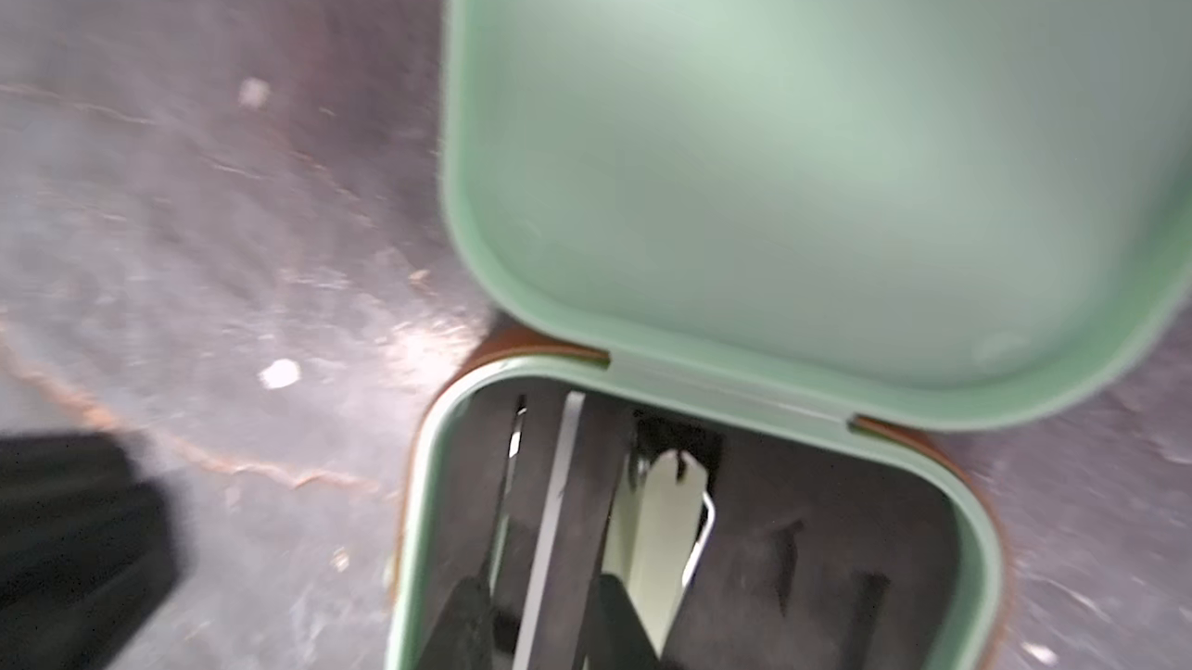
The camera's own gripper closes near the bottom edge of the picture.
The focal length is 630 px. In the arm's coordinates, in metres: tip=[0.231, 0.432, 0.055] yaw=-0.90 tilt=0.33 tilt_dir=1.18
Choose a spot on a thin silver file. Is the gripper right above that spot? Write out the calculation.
Thin silver file: pixel (557, 496)
Going straight down, the gripper lands at: (577, 494)
Offset right in the image ≈ -0.004 m
Offset up in the image ≈ 0.000 m
Image right, in the arm's axes = (cos(yaw), sin(yaw)) = (cos(-0.90), sin(-0.90)) = (0.622, -0.783)
Image up, in the arm's axes = (-sin(yaw), cos(yaw)) = (0.783, 0.622)
Move = offset right × image right + offset up × image up = -0.004 × (0.622, -0.783) + 0.000 × (0.783, 0.622) = (-0.002, 0.003) m
Target = tip + move = (0.231, 0.432) + (-0.002, 0.003) = (0.229, 0.435) m
Distance to move = √((-0.002)² + 0.003²) = 0.004 m
Lined up (within 0.02 m)? 0.004 < 0.02, so yes
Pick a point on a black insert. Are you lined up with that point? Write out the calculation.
Black insert: pixel (803, 553)
Going straight down, the gripper lands at: (577, 494)
Offset right in the image ≈ 0.046 m
Offset up in the image ≈ -0.007 m
Image right, in the arm's axes = (cos(yaw), sin(yaw)) = (cos(-0.90), sin(-0.90)) = (0.622, -0.783)
Image up, in the arm's axes = (-sin(yaw), cos(yaw)) = (0.783, 0.622)
Move = offset right × image right + offset up × image up = 0.046 × (0.622, -0.783) + (-0.007) × (0.783, 0.622) = (0.023, -0.040) m
Target = tip + move = (0.231, 0.432) + (0.023, -0.040) = (0.254, 0.392) m
Distance to move = √(0.023² + (-0.040)²) = 0.046 m
Lined up (within 0.02 m)? 0.046 ≥ 0.02, so no
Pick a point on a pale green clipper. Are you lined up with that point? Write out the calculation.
Pale green clipper: pixel (659, 535)
Going straight down, the gripper lands at: (577, 494)
Offset right in the image ≈ 0.017 m
Offset up in the image ≈ -0.002 m
Image right, in the arm's axes = (cos(yaw), sin(yaw)) = (cos(-0.90), sin(-0.90)) = (0.622, -0.783)
Image up, in the arm's axes = (-sin(yaw), cos(yaw)) = (0.783, 0.622)
Move = offset right × image right + offset up × image up = 0.017 × (0.622, -0.783) + (-0.002) × (0.783, 0.622) = (0.009, -0.015) m
Target = tip + move = (0.231, 0.432) + (0.009, -0.015) = (0.240, 0.417) m
Distance to move = √(0.009² + (-0.015)²) = 0.017 m
Lined up (within 0.02 m)? 0.017 < 0.02, so yes
